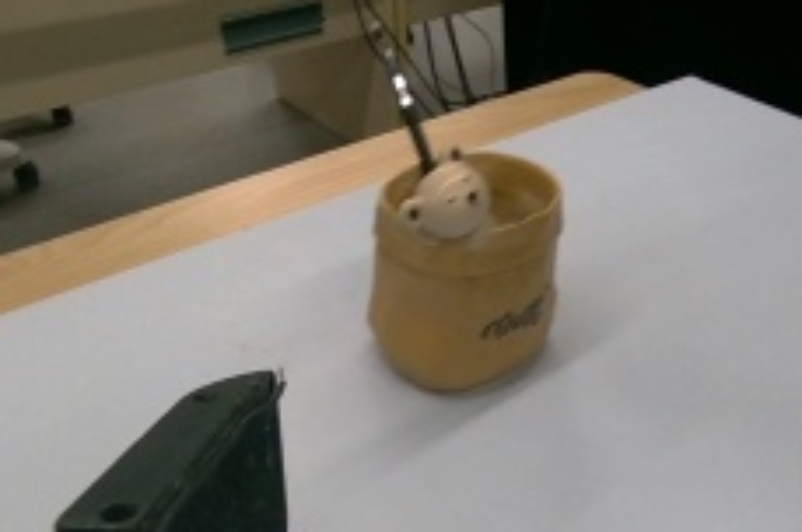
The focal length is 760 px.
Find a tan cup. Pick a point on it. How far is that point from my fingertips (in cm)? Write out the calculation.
Where the fingertips would meet: pixel (539, 417), depth ≈ 11.2 cm
Tan cup: pixel (467, 274), depth ≈ 29.2 cm
Forward = object depth − fingertip depth = 29.2 − 11.2 = 18.0 cm
Right of the fingertips ≈ -1.0 cm
Down from the fingertips ≈ -4.4 cm
Straight-line distance = √(forward² + right² + down²) = √(18.0² + (-1.0)² + (-4.4)²) = 18.6 cm
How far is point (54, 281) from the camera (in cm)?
42.4
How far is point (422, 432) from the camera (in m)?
0.315
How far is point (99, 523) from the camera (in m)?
0.064
